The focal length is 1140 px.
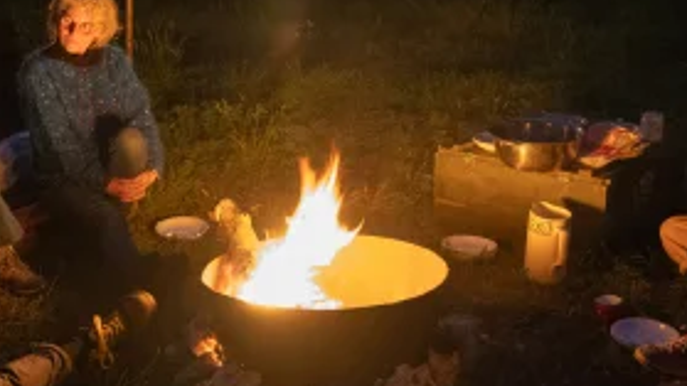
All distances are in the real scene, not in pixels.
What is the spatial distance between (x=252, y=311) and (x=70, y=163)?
1502 millimetres

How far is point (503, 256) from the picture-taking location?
5.29 m

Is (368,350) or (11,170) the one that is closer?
(368,350)

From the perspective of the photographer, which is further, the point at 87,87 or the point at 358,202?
the point at 358,202

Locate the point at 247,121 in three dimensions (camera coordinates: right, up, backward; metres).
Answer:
(-0.58, 0.43, -6.81)

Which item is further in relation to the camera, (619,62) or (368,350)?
(619,62)

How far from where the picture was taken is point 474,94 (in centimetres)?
762

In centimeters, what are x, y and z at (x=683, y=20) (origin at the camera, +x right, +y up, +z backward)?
(307, 157, -1043)

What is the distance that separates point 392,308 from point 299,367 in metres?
0.38

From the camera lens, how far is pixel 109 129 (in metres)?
4.99

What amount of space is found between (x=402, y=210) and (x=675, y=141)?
2.13 metres

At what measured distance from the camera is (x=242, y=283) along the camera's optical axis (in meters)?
4.22

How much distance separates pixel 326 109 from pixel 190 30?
94.0 inches

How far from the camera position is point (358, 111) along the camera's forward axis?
7.40 meters

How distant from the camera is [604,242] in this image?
5176 mm

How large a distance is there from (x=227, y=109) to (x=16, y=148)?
1870 mm

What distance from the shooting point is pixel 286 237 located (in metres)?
4.44

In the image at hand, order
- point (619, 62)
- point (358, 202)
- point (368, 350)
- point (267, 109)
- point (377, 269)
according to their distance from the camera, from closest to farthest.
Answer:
point (368, 350) < point (377, 269) < point (358, 202) < point (267, 109) < point (619, 62)

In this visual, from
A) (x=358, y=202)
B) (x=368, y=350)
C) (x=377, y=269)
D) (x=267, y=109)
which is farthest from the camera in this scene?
(x=267, y=109)

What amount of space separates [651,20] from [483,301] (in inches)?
244

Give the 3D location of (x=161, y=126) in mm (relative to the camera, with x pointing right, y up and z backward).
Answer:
(-1068, 390, -6641)

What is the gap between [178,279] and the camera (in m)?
4.88

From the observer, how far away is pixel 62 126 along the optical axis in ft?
16.0
